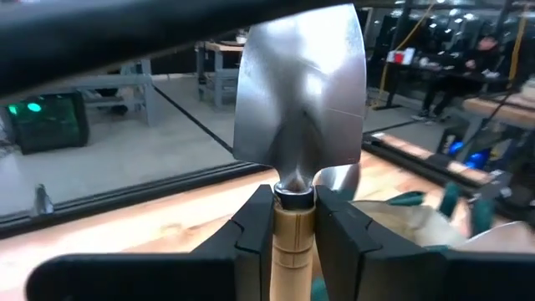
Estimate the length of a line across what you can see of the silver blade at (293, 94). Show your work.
Physical size ≈ 4.4 cm
Edges: (238, 91), (364, 100)
Size in the image = √((364 − 238)² + (100 − 91)²) = 126 px
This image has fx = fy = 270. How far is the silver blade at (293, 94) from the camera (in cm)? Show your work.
Depth = focal length × physical size ÷ size in the image = 270 × 4.4 ÷ 126 = 9.4 cm
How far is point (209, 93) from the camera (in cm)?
395.6
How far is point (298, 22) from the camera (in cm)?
8.5
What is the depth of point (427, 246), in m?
0.274
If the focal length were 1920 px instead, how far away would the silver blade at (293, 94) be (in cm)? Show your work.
Depth = focal length × physical size ÷ size in the image = 1920 × 4.4 ÷ 126 = 67.0 cm
